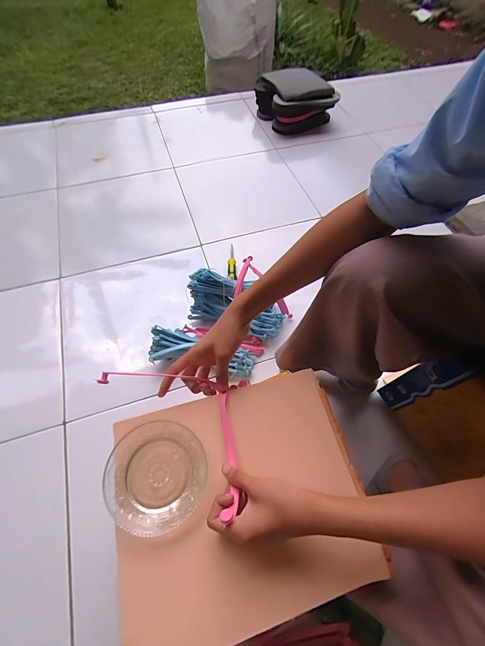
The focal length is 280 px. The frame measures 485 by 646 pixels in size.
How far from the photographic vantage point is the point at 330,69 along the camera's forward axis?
5.280ft

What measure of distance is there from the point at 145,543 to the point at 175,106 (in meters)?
1.39

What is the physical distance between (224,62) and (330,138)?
68.1 cm

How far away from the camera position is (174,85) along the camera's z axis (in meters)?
1.79

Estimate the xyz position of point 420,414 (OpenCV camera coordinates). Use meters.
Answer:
(0.324, 0.167, 0.519)

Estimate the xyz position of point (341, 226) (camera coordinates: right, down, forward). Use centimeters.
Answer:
(11.8, -11.5, 33.8)

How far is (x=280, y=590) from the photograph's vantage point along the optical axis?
0.29 metres

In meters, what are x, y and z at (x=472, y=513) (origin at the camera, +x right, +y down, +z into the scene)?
(0.180, 0.148, 0.222)

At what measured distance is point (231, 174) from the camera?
1098 millimetres

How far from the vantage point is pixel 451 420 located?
0.46 meters

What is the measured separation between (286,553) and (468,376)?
343mm

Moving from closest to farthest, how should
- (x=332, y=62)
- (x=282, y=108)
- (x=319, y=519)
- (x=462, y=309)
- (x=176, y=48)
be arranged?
(x=319, y=519)
(x=462, y=309)
(x=282, y=108)
(x=332, y=62)
(x=176, y=48)

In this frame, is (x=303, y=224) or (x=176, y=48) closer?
(x=303, y=224)

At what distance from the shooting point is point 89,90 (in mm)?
1696

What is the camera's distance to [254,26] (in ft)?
3.93

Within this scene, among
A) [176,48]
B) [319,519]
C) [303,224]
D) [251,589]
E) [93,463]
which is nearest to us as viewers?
[319,519]

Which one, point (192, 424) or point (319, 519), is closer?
point (319, 519)

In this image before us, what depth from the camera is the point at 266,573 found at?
0.30 meters

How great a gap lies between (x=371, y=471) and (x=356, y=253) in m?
0.46

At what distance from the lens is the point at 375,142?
115.1 centimetres

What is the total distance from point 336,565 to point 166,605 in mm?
180

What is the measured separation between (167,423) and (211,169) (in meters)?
0.97

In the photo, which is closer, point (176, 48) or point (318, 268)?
point (318, 268)
